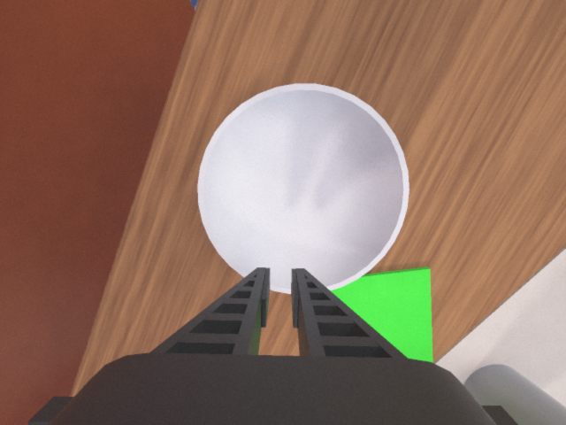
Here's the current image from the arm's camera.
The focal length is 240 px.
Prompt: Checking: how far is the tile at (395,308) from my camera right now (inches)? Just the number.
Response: 6.6

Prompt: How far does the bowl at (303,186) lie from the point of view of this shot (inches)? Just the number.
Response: 6.1

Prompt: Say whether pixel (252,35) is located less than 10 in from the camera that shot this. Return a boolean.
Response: true

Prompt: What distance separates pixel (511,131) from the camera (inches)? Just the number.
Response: 5.9

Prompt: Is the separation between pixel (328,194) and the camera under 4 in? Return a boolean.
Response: false

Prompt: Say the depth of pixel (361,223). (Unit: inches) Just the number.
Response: 6.0

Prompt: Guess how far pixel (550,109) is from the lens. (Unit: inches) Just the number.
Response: 5.8

